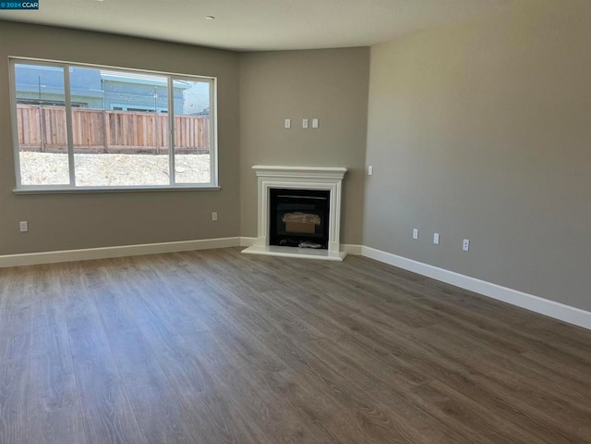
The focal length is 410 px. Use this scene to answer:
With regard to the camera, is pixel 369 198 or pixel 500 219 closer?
pixel 500 219

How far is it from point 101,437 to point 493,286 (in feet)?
11.3

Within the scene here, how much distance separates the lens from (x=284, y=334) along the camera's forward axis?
299 cm

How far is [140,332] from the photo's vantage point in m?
2.99

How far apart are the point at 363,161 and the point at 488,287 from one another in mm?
2236

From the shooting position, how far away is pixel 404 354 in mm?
2725

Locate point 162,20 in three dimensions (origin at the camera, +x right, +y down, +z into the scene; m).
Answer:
(-1.36, -2.06, 4.21)

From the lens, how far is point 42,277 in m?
4.20

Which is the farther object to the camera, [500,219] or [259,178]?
[259,178]

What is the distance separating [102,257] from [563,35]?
5180mm

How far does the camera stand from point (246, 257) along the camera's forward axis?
5.23m

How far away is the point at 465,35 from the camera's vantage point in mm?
3980

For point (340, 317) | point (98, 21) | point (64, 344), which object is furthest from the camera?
point (98, 21)

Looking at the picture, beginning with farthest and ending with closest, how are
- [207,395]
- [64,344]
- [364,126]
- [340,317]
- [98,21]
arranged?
[364,126], [98,21], [340,317], [64,344], [207,395]

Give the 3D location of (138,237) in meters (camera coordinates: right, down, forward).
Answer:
(-2.00, 0.19, 5.25)

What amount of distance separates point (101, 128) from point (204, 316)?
3.00 m

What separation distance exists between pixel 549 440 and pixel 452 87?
330 centimetres

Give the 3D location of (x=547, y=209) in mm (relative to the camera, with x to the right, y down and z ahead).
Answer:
(2098, -104, 3432)

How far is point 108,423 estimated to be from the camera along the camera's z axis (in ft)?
6.42

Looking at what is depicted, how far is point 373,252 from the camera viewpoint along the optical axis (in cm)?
532

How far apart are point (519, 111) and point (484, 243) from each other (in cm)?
123

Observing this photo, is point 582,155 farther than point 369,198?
No

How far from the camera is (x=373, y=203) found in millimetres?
5277
